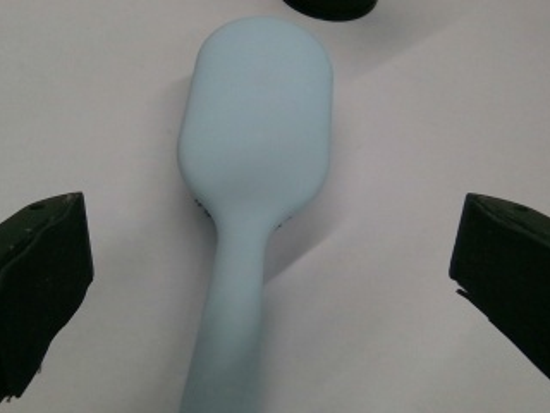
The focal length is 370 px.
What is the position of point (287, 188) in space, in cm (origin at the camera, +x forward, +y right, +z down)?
(16.6, 0.5, -0.8)

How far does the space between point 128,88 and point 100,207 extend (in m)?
0.083

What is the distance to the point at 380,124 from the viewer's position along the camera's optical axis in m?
0.239

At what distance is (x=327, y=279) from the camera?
0.607 feet

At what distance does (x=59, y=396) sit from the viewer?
14.2cm

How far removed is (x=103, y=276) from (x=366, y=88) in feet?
0.650

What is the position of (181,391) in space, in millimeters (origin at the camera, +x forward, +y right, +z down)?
(151, -39, 76)

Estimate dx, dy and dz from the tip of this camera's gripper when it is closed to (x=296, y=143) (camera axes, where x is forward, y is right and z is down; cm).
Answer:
(6.3, 0.8, -3.1)

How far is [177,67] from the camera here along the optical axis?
0.237 metres

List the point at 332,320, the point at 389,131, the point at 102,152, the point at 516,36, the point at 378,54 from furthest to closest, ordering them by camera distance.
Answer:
the point at 516,36 > the point at 378,54 > the point at 389,131 > the point at 102,152 > the point at 332,320

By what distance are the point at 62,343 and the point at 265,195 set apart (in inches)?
4.21

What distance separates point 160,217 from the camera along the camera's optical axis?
0.610ft

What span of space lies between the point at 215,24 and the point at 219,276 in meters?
0.195

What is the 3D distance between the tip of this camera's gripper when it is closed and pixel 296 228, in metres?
0.084

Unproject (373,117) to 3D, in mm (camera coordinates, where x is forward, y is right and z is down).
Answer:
(242, 62, -56)

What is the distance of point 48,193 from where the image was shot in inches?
7.17

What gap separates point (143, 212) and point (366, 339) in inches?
4.88

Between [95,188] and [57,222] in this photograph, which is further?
[95,188]

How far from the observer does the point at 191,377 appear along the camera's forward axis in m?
0.131

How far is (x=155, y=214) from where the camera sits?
18.6 centimetres

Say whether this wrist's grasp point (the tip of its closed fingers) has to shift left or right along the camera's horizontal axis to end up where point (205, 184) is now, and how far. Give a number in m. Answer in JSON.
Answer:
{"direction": "left", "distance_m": 0.032}

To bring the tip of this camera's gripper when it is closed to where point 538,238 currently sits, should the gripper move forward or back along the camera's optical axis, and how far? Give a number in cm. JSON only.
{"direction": "back", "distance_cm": 3.9}

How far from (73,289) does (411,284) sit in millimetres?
160

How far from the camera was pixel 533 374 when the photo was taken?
180mm

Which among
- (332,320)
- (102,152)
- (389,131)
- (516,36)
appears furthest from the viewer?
(516,36)

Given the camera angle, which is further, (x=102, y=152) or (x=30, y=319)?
(x=102, y=152)

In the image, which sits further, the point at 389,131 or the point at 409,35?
the point at 409,35
